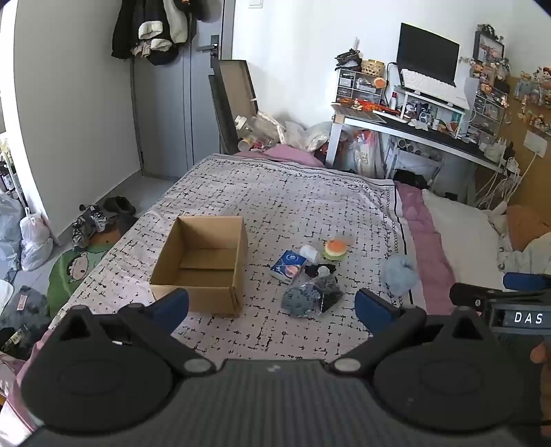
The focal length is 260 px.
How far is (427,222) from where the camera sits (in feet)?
2.310

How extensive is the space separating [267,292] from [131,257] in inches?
13.46

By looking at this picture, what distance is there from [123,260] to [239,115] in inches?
36.04

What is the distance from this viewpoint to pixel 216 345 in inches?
16.19

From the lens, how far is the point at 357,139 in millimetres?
1221

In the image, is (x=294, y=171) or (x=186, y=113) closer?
(x=294, y=171)

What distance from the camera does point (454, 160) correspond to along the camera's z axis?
1.203 metres

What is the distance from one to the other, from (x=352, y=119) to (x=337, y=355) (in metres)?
0.824

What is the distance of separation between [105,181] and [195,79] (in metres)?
0.907

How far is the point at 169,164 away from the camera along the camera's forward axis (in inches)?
68.85

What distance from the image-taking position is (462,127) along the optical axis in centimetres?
98.1

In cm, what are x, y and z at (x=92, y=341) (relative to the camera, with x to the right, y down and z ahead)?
(-5.5, 3.4, 5.8)

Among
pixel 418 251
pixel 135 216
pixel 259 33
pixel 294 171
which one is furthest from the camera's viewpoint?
pixel 135 216

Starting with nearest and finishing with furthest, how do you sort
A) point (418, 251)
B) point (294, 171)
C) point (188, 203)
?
point (418, 251), point (188, 203), point (294, 171)

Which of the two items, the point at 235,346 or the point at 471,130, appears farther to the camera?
the point at 471,130

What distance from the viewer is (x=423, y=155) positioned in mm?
1140

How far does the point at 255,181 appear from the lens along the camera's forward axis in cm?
87.3

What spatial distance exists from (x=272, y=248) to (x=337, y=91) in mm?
906

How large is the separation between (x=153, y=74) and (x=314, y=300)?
1.721 m

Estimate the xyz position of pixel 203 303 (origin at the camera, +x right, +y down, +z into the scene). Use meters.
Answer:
(-0.122, 0.129, 0.424)

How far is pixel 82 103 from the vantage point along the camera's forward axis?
1.066m

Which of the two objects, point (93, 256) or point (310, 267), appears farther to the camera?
point (93, 256)

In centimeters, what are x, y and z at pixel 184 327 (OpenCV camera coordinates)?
(-16.9, 18.6, 44.3)
